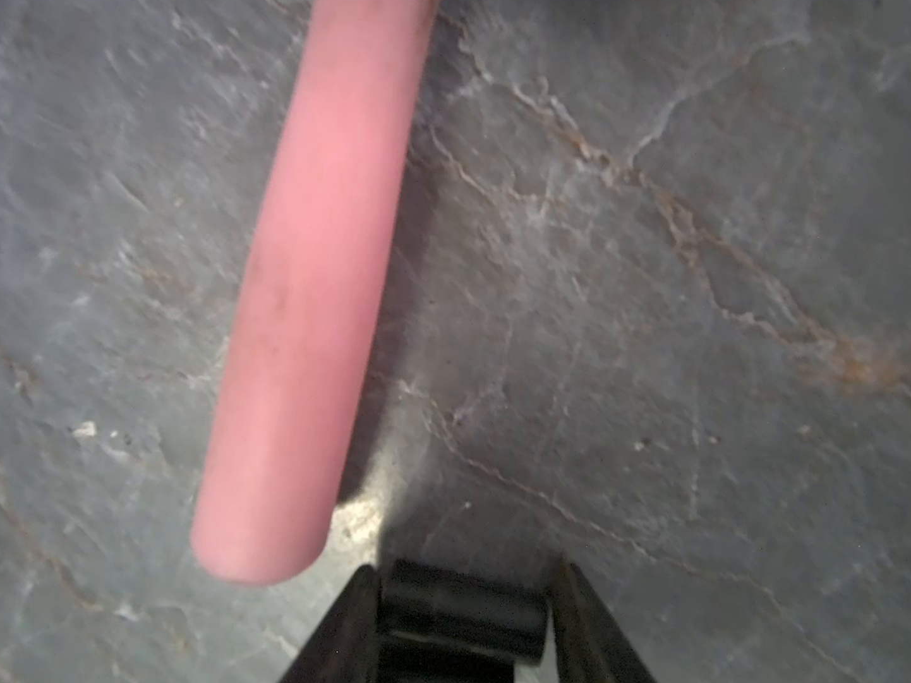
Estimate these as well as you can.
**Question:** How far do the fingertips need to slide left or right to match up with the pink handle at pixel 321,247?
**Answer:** 2 centimetres to the left

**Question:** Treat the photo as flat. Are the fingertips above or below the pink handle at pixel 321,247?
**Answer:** below

